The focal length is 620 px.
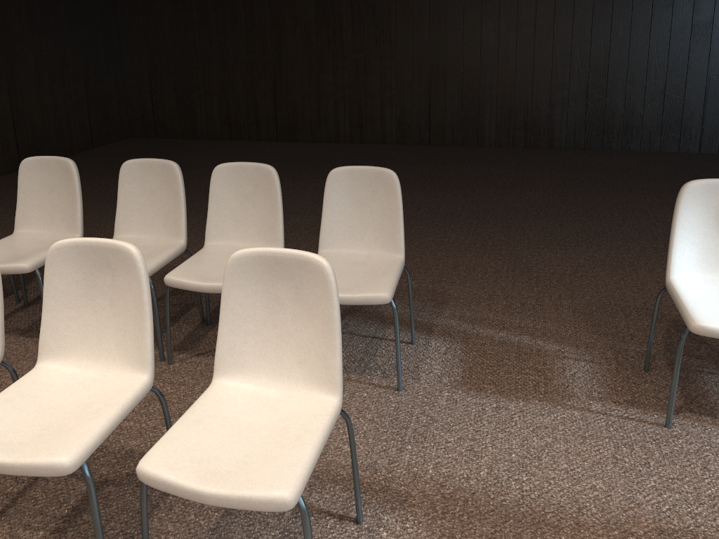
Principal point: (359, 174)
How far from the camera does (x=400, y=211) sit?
9.70 ft

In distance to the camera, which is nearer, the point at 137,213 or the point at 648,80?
the point at 137,213

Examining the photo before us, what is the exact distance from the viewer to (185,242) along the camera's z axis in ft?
10.6

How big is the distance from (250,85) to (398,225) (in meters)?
6.00

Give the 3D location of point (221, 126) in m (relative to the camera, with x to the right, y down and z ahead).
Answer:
(-1.97, -0.68, 8.79)

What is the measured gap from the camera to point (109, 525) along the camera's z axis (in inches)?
79.1

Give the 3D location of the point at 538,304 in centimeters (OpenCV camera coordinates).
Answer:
(102, 74, 349)

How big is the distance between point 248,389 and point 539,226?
3394mm

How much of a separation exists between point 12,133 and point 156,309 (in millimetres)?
5232

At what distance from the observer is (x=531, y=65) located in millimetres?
7524

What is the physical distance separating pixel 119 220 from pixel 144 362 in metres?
1.51

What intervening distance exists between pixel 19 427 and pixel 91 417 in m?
0.21

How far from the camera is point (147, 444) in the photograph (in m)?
2.39

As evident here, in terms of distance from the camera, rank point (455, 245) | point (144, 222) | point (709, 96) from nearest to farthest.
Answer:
point (144, 222)
point (455, 245)
point (709, 96)

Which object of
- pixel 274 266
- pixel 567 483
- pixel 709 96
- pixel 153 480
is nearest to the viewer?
pixel 153 480

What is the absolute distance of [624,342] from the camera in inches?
121

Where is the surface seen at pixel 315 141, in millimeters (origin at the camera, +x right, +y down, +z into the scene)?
(-604, -456, 8474)

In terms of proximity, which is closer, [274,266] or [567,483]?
[274,266]

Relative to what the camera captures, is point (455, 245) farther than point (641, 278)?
Yes

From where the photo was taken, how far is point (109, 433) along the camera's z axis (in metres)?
1.78

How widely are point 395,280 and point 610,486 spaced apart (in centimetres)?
111

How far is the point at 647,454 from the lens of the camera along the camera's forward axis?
228cm

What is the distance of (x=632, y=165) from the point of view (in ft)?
22.0
